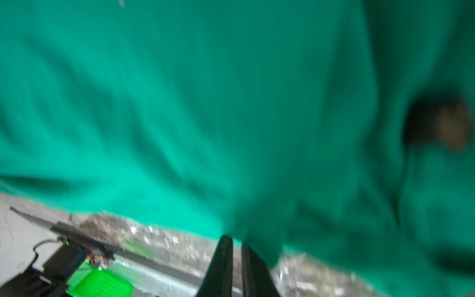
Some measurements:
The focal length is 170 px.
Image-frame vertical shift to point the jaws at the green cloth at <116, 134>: up
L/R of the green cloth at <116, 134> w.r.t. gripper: left
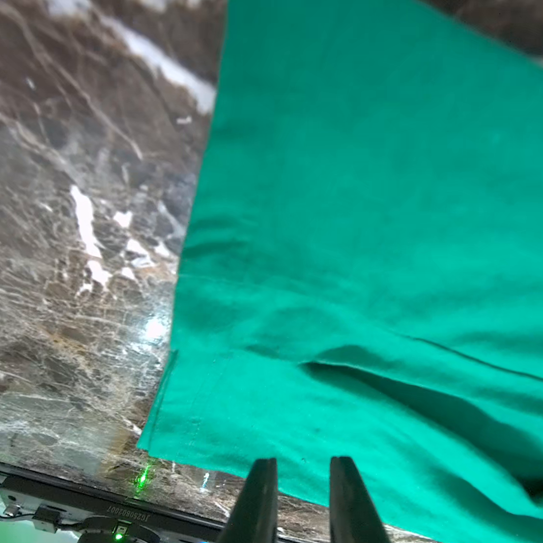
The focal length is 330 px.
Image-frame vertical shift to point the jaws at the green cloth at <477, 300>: up
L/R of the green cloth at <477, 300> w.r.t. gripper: right
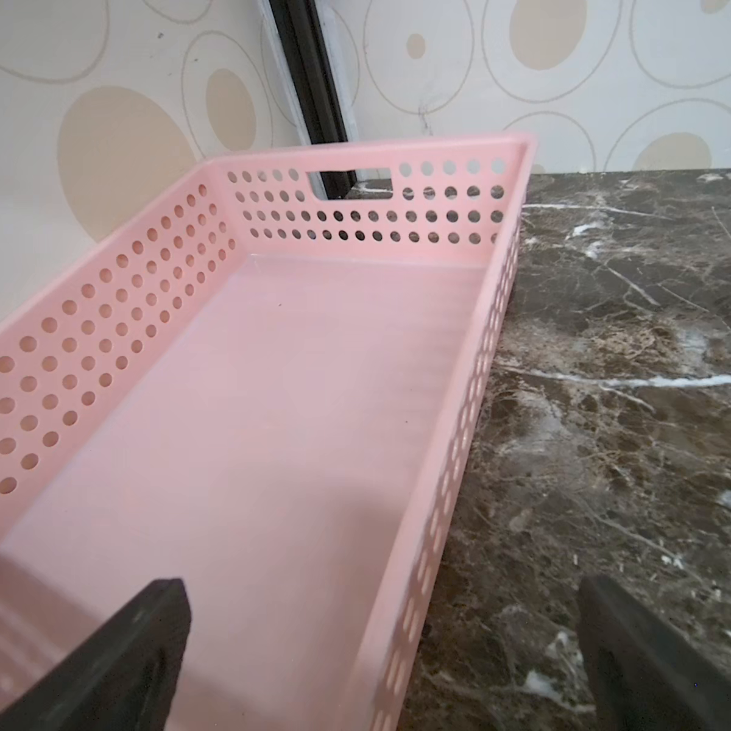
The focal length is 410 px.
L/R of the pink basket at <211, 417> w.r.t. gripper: left
